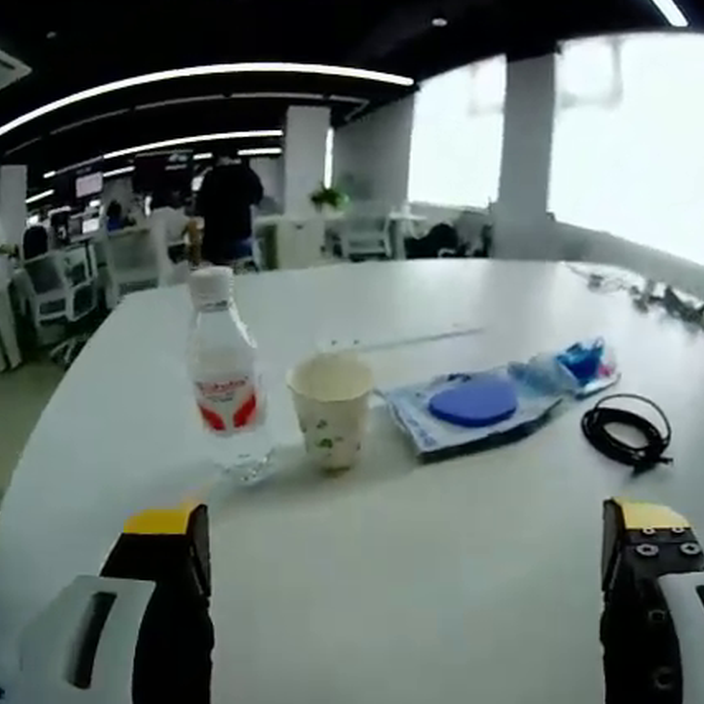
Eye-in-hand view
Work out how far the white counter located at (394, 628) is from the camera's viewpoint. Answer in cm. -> Looks like 16.7 cm.
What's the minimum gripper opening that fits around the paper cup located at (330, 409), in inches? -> My estimate is 2.2 in.
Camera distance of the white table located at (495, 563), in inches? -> 8.4 in or so.
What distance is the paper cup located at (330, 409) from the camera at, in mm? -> About 256 mm from the camera.
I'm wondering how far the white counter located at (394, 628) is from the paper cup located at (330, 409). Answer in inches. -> Straight line: 6.4 in.
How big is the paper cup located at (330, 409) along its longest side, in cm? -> Approximately 10.3 cm.
